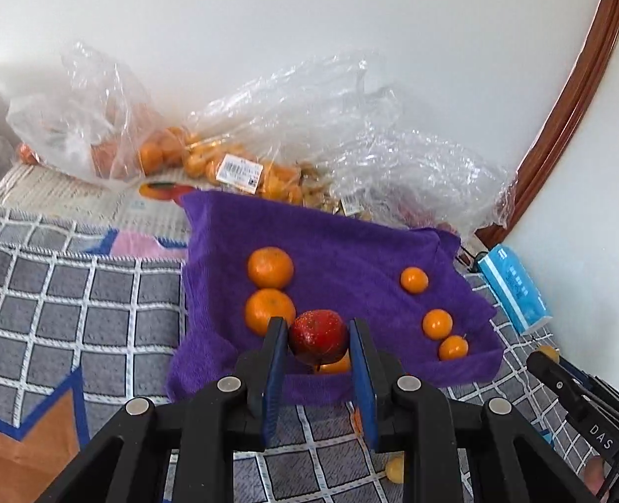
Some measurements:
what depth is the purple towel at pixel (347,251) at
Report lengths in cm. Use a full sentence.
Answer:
The camera is separated from the purple towel at pixel (347,251) by 37.6 cm.
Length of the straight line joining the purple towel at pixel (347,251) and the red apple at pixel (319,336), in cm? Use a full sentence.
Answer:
As the crow flies, the purple towel at pixel (347,251) to the red apple at pixel (319,336) is 26.7 cm.
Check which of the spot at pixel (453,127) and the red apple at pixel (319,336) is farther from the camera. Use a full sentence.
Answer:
Of the two, the spot at pixel (453,127) and the red apple at pixel (319,336), the farther is the spot at pixel (453,127).
